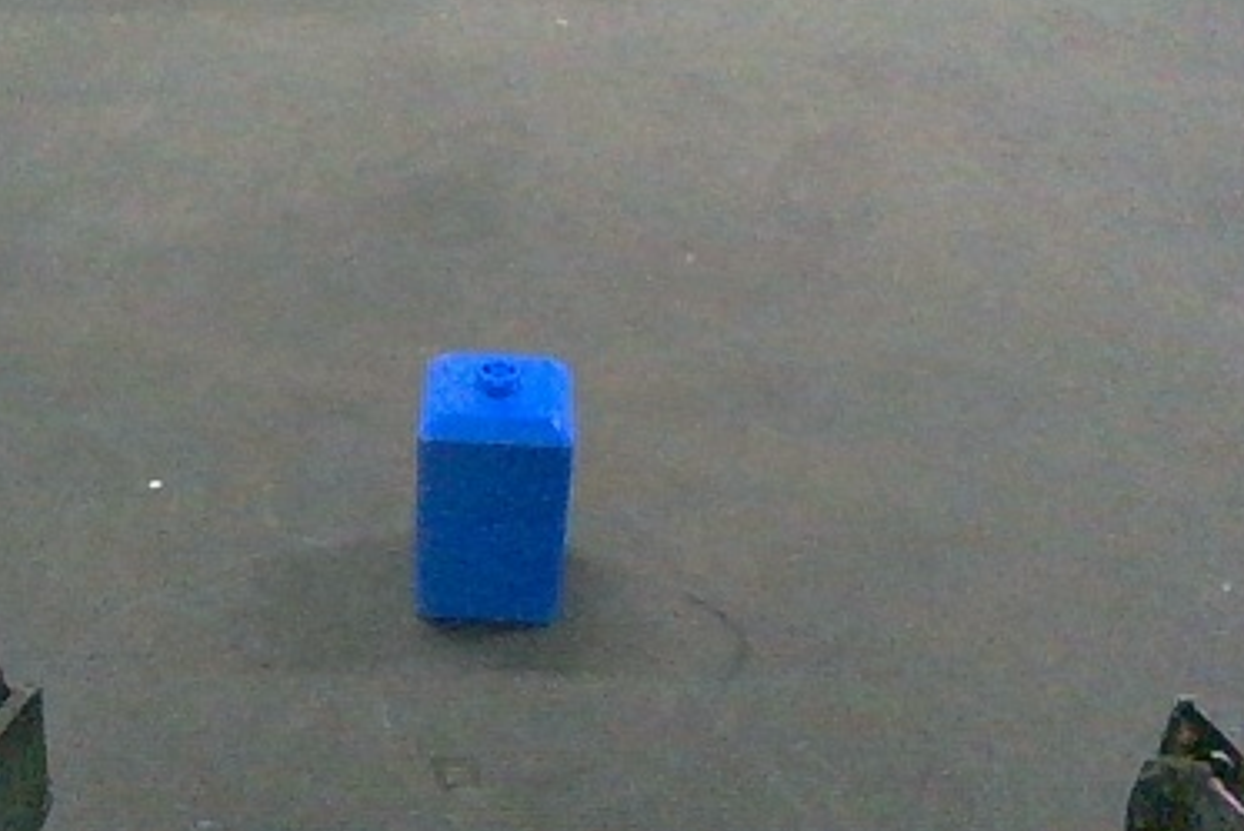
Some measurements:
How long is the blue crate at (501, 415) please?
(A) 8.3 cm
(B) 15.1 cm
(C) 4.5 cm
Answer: A
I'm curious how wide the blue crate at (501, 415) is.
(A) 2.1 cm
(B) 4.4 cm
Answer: B
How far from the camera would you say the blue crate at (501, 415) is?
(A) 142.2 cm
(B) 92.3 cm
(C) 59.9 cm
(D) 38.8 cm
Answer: D
